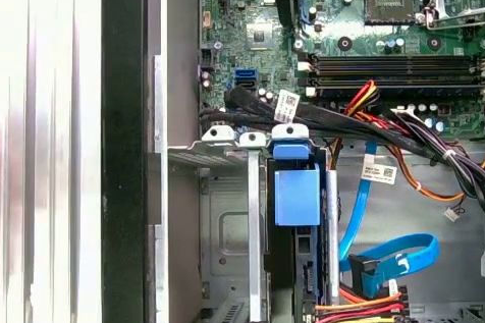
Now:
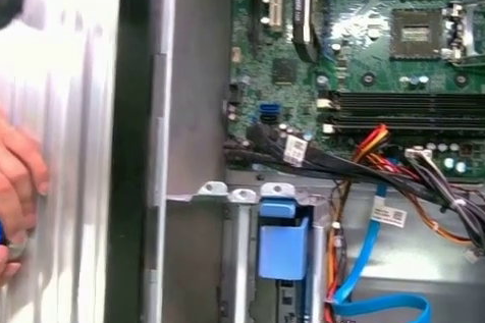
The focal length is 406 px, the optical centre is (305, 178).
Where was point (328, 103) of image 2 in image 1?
[308, 66]
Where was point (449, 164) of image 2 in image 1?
[429, 124]
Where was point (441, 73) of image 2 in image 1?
[415, 37]
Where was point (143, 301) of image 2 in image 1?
[148, 259]
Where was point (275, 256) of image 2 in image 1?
[291, 201]
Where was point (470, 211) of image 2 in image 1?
[460, 161]
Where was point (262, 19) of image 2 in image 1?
out of view
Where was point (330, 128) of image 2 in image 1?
[313, 91]
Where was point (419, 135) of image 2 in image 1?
[398, 96]
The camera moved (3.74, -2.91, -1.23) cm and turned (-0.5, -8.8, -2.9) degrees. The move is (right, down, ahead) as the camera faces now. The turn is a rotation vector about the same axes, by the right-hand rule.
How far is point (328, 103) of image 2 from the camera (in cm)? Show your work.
Same point in image 1: (308, 66)
Lens distortion: small
Corrected for the turn = (308, 66) rotated by (0.5, 8.8, 2.9) degrees = (377, 62)
Disparity in x = 377 − 328 = 49 px
Pixels from centre = 377 − 305 = 72 px
Depth = (focal length × move right − pixels from centre × move ahead) / disparity = (406 × 3.74 − 72 × (-1.23)) / 49 = (1518.44 − (-88.56)) / 49 = 1607 / 49 = 32.8 cm
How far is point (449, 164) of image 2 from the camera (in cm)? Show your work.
Same point in image 1: (429, 124)
Lens distortion: small
Corrected for the turn = (429, 124) rotated by (0.5, 8.8, 2.9) degrees = (504, 125)
Disparity in x = 504 − 449 = 55 px
Pixels from centre = 504 − 305 = 199 px
Depth = (focal length × move right − pixels from centre × move ahead) / disparity = (406 × 3.74 − 199 × (-1.23)) / 55 = (1518.44 − (-244.77)) / 55 = 1763.21 / 55 = 32.1 cm
